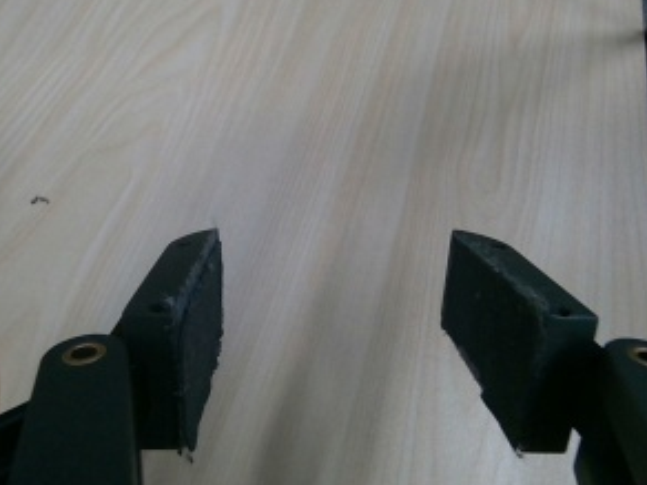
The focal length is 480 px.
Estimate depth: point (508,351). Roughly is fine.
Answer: ~8 cm
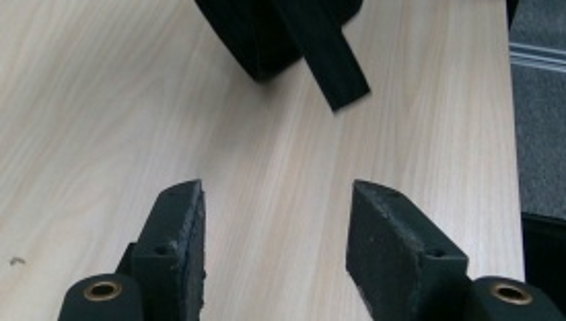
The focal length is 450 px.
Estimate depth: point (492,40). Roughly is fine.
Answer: ~35 cm
